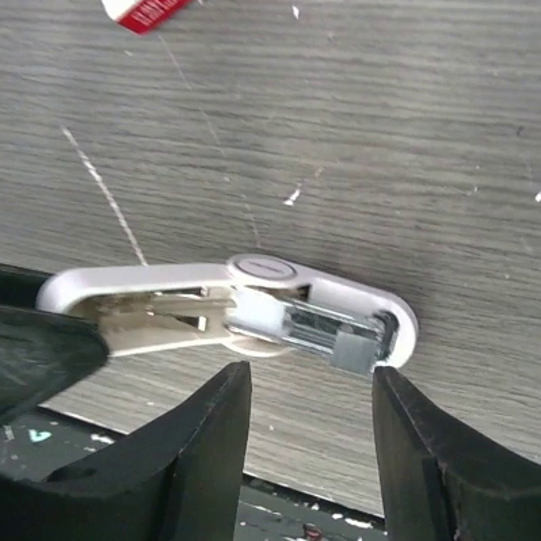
<question>Distance of the red-and-white cardboard box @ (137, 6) from the gripper fingertips?
a. 28.0 cm b. 12.8 cm</question>
<answer>b</answer>
